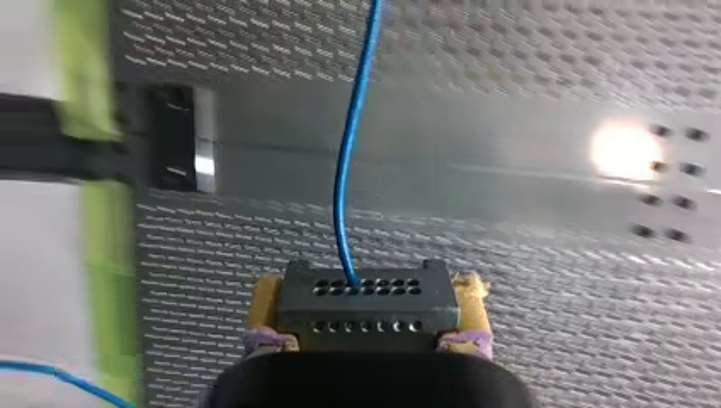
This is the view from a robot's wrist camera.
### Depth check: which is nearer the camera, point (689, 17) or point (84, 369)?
point (689, 17)

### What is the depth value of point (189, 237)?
0.527 meters

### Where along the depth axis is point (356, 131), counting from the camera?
0.487 meters

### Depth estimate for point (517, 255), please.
0.497 meters

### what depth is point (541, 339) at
0.508 meters

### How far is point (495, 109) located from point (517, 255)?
0.142 meters

